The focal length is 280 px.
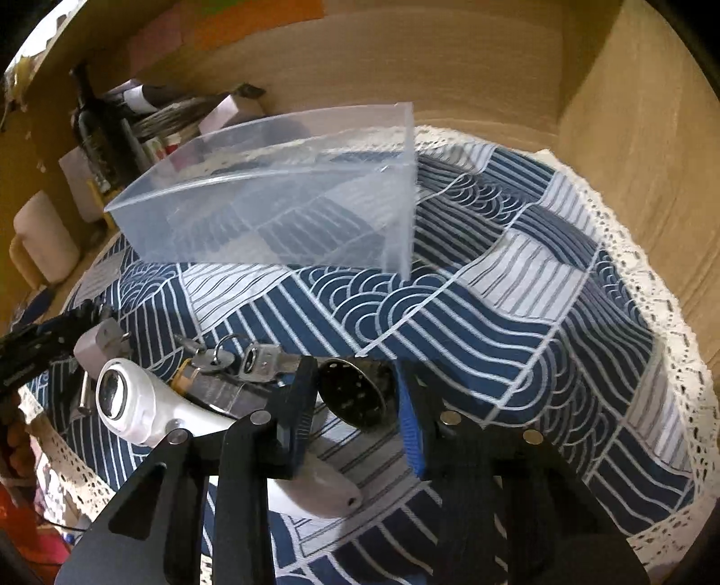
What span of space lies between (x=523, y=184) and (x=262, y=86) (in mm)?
368

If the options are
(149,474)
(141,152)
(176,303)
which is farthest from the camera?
(141,152)

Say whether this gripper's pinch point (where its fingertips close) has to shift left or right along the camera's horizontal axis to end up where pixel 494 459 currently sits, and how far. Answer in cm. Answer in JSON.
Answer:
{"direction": "right", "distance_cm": 3.7}

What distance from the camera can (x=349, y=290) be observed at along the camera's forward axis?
164 mm

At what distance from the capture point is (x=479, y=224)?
192mm

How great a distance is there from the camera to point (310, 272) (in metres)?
0.18

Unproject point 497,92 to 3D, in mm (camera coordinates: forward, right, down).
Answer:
(250, 186, -269)

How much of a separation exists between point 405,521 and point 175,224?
21.6cm

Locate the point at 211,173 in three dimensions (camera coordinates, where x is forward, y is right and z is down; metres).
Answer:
(0.302, -0.185, -0.164)

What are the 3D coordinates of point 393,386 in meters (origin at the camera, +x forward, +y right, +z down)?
(0.107, 0.016, 0.035)

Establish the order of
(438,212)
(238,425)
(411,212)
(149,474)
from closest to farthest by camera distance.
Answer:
(149,474) < (238,425) < (411,212) < (438,212)

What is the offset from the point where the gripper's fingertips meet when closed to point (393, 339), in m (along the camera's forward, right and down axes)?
(0.012, 0.020, -0.016)

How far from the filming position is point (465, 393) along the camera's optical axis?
11.0 cm

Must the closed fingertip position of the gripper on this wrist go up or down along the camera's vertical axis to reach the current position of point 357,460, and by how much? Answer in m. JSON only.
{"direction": "down", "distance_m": 0.031}

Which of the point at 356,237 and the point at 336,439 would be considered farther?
the point at 356,237

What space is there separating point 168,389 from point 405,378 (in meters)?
0.11

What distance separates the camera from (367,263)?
0.17 meters

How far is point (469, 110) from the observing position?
283 millimetres

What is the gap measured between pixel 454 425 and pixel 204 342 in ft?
0.47

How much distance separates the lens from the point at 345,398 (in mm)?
111

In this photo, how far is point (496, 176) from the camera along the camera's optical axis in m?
0.24

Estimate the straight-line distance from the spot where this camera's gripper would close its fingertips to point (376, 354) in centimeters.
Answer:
1.6

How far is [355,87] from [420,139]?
0.12 meters

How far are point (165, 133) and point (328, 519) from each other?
0.44 metres

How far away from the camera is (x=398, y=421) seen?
112 mm

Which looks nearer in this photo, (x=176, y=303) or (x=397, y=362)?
(x=397, y=362)

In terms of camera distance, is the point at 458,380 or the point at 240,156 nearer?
the point at 458,380
